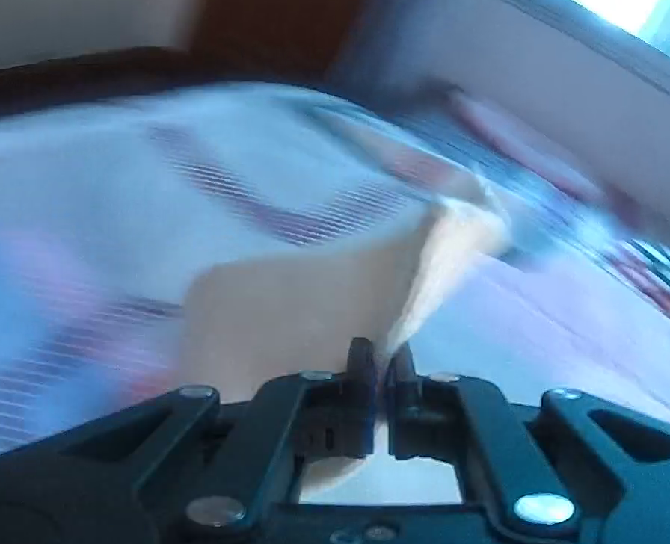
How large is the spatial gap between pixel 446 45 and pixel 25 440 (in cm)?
195.8

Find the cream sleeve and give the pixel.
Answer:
(291, 318)

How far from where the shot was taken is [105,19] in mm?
2032

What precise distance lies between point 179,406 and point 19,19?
2.21 meters

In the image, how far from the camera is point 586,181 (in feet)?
5.26

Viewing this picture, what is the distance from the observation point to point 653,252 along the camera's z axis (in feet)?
3.05

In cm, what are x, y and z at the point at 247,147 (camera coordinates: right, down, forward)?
(-6.3, -8.7, 38.6)

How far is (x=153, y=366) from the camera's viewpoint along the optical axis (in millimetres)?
224

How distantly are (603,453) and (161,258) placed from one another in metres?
0.24

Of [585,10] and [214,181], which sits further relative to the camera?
[585,10]

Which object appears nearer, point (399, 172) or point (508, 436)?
point (508, 436)

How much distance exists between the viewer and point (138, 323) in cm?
23.6

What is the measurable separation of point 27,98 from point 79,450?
6.676 feet

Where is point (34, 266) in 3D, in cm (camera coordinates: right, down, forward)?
(-13.5, 0.0, 22.6)

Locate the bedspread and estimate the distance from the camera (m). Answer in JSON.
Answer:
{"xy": [22, 236], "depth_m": 0.233}

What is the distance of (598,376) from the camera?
1.188ft

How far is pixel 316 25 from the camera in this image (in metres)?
1.99

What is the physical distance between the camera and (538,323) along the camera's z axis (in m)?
0.38

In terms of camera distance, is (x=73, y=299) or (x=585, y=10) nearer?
(x=73, y=299)
